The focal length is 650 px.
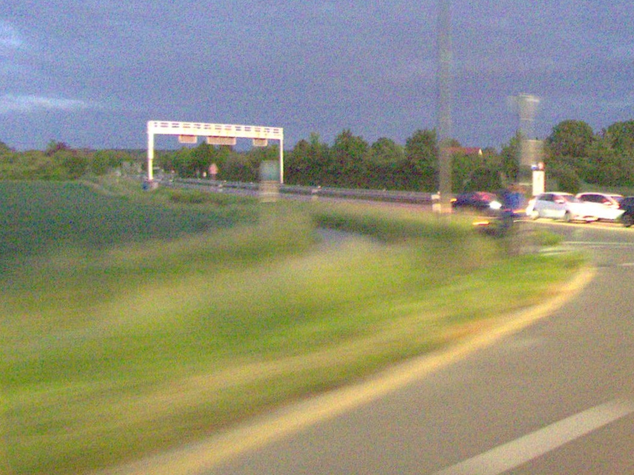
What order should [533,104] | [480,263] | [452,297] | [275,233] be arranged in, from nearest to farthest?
[452,297], [480,263], [533,104], [275,233]

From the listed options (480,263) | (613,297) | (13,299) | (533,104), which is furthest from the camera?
(533,104)

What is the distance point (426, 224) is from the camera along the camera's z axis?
66.2ft

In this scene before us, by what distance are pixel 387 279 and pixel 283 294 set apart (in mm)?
2517

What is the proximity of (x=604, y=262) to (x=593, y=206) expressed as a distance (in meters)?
19.8

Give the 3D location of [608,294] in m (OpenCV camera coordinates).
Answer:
(4.35, 0.83, 9.17)

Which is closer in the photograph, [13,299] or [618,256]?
[13,299]

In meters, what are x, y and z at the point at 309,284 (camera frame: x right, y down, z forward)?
(-0.05, 0.50, 7.28)

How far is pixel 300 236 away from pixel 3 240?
915 centimetres

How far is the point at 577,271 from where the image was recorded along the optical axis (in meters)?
10.9

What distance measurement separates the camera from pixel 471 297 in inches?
296

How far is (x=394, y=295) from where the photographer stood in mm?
8736

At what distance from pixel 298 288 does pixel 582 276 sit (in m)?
5.53

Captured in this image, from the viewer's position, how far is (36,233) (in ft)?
80.5

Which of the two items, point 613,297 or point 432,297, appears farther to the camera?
point 613,297

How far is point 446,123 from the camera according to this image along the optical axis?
67.1 feet

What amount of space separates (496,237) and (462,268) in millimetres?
3746

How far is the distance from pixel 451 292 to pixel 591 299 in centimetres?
213

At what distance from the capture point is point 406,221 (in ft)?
70.2

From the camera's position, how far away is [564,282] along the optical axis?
949cm

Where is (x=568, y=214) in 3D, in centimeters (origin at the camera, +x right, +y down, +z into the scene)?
(1305, -109, 3191)

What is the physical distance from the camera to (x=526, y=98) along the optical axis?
51.5ft
